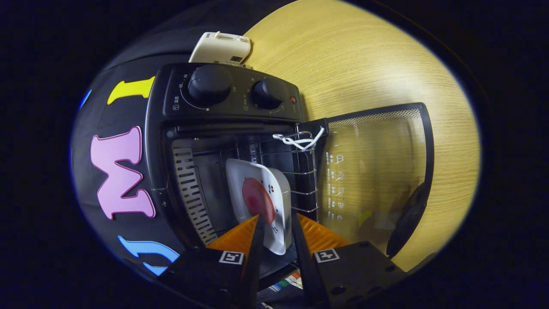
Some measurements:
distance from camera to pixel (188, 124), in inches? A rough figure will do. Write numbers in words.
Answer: Three inches
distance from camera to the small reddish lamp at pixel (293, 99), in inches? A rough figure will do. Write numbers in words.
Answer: Six inches
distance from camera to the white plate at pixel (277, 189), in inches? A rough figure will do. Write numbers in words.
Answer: Six inches
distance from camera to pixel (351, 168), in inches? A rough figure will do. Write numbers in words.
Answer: Seven inches
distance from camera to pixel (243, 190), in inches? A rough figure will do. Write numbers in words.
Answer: Eight inches
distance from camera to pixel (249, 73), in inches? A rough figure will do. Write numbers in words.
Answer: Five inches
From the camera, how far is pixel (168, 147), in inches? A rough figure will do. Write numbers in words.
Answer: Three inches
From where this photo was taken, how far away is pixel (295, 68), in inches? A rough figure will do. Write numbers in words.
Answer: Eight inches
